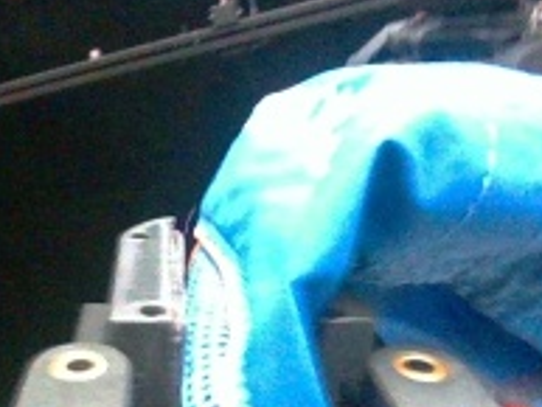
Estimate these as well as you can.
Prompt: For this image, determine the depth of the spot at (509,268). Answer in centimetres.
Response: 10.4 cm

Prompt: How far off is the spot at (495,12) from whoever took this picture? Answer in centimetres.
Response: 23.7 cm

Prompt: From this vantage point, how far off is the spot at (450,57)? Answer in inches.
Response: 9.7 in

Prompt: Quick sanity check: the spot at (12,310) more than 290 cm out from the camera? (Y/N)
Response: N

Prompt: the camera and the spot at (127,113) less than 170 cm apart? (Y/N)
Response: Y

